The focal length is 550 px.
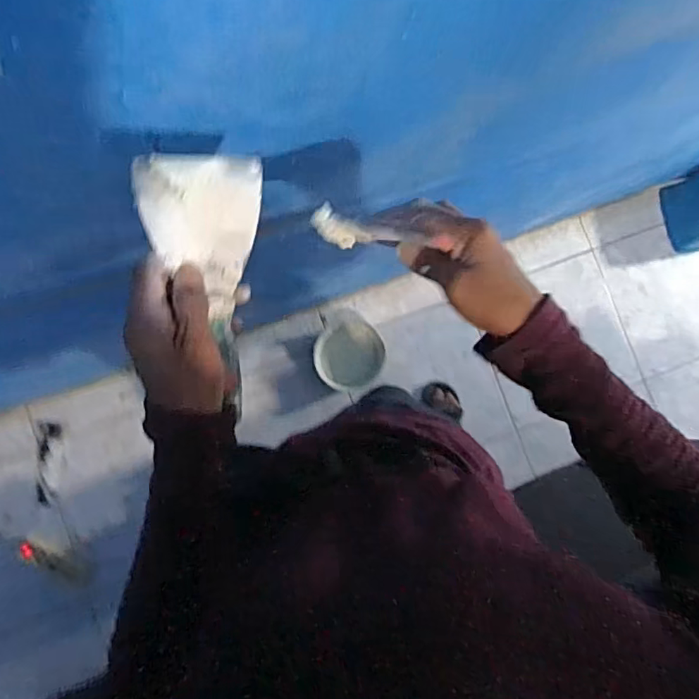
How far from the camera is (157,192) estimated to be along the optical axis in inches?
14.31

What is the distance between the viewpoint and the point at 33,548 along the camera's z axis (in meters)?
1.421

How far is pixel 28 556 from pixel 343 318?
102.3 cm

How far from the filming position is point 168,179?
359 millimetres

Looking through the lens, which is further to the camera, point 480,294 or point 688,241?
point 688,241

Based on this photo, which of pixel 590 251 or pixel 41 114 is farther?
pixel 590 251

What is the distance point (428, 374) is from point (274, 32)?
4.178 ft

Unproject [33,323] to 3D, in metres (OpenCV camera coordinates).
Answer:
(-0.828, -0.069, 1.439)

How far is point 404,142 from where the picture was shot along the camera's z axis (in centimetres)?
60.2

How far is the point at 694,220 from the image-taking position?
149.9cm

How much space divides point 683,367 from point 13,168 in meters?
1.765

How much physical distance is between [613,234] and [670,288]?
8.64 inches

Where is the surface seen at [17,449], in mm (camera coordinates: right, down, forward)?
(-874, 263, 1448)

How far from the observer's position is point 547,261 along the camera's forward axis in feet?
5.225

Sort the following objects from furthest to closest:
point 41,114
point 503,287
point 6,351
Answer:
1. point 6,351
2. point 41,114
3. point 503,287

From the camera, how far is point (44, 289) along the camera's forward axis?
1.431m

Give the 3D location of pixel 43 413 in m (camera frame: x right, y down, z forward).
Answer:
(-0.801, 0.169, 1.436)

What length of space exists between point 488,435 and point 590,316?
0.449 m

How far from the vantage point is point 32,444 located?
1447 mm

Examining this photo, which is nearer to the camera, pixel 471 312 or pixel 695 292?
pixel 471 312

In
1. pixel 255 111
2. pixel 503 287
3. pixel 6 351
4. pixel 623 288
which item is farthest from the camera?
pixel 623 288

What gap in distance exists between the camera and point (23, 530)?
1467 mm

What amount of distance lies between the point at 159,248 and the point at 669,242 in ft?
5.154
